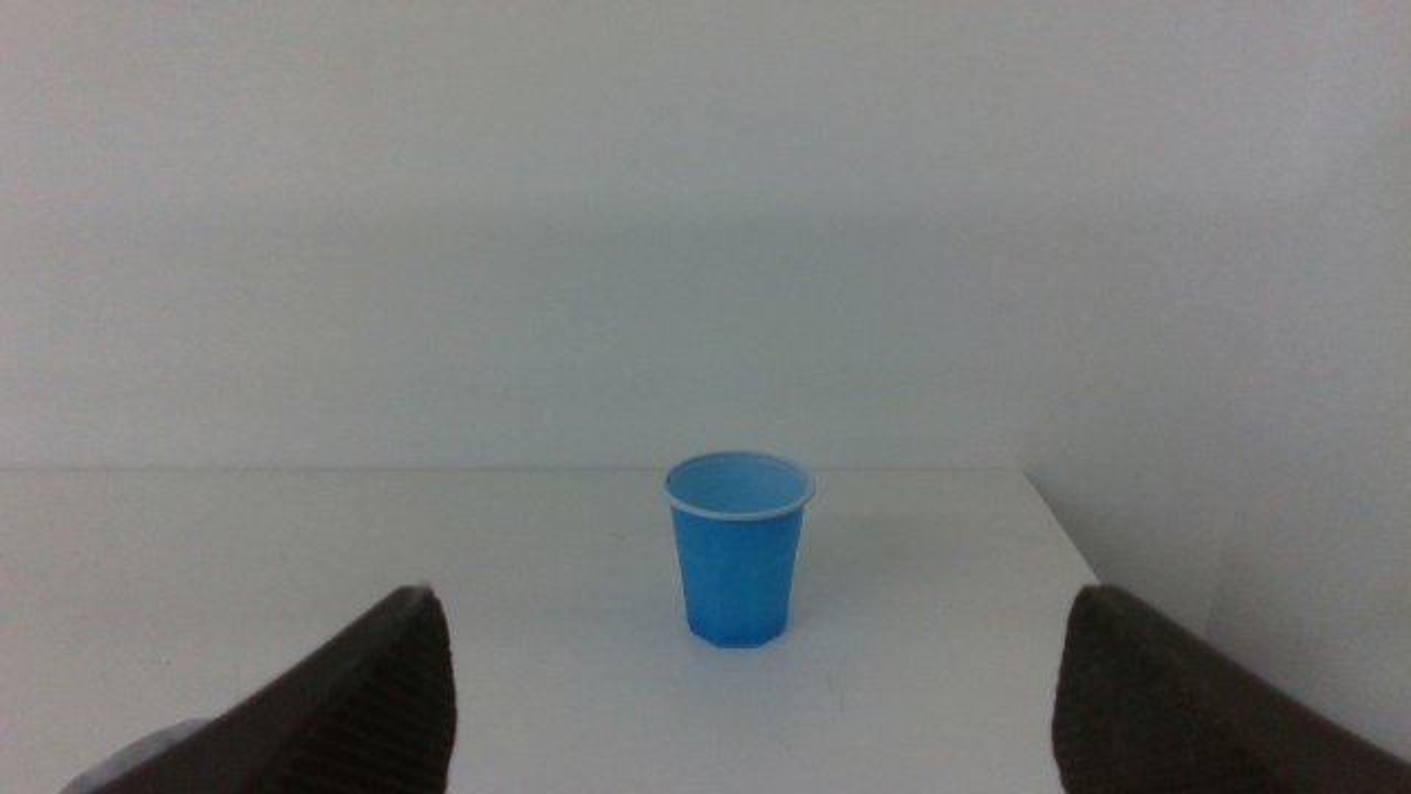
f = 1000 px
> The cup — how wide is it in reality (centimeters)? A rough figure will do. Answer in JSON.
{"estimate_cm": 6}
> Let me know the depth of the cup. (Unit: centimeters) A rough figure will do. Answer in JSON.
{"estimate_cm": 45}
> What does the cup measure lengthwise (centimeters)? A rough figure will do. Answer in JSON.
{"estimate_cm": 9}
